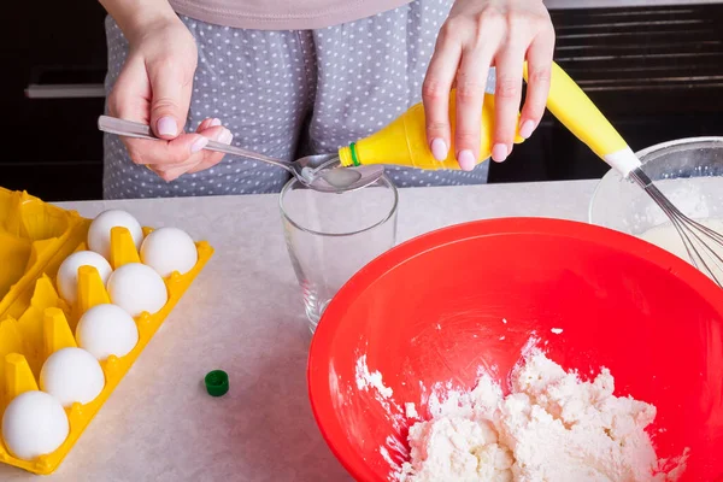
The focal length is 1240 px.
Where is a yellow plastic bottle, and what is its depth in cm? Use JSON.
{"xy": [416, 142], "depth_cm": 82.0}
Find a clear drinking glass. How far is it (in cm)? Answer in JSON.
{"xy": [335, 236], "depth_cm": 85.5}
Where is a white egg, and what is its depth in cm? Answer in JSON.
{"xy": [72, 376], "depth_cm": 84.1}
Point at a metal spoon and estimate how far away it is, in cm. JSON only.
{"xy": [300, 169], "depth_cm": 90.0}
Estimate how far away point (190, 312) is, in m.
0.938
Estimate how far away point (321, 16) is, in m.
1.013
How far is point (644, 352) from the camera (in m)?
0.836
